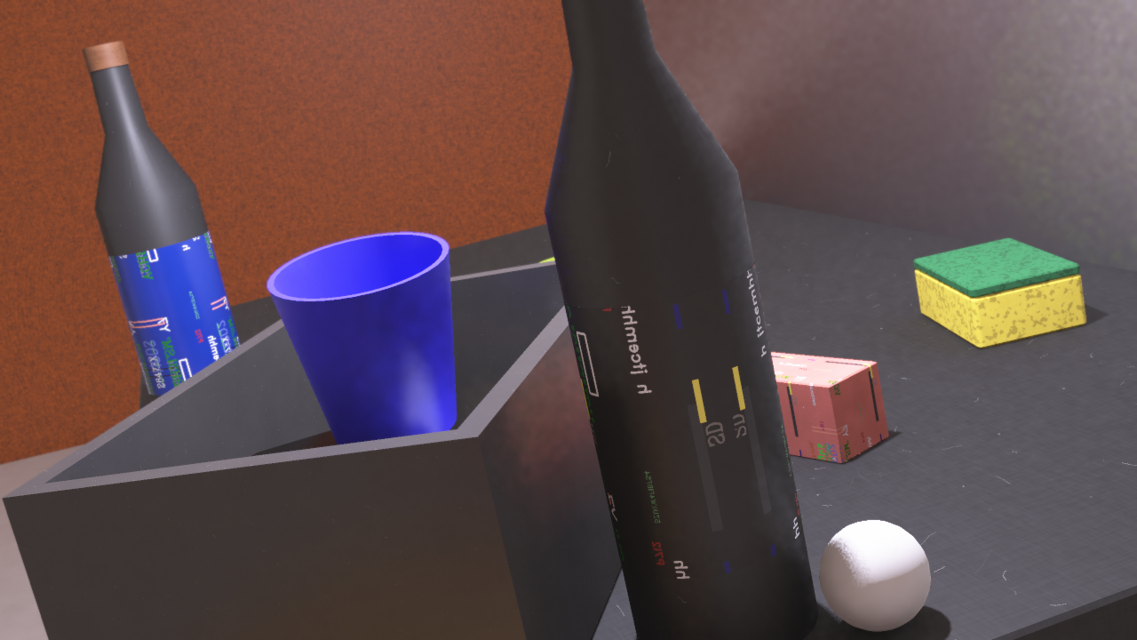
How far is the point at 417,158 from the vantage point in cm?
368.4

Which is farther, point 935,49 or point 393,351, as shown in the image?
point 935,49

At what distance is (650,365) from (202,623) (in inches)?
7.93

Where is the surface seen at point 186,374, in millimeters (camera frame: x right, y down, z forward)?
(-287, 41, 1011)

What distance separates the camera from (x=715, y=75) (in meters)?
1.54

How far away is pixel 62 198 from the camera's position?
3.57 meters

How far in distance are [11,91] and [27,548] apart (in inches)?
129.46

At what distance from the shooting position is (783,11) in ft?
4.38

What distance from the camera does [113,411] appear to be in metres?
3.70

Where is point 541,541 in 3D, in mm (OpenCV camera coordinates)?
(-11, 87, 525)

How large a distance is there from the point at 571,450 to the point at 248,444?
0.651ft

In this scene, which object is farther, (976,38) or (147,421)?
(976,38)

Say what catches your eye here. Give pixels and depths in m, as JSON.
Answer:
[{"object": "sponge", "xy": [1000, 292], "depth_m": 0.833}, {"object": "cup", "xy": [374, 335], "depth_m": 0.608}]

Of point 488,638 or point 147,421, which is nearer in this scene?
point 488,638

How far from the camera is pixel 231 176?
3.62m

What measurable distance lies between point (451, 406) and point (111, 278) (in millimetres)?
3204

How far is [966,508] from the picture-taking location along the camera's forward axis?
0.62 meters

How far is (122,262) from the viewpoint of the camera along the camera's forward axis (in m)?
1.00
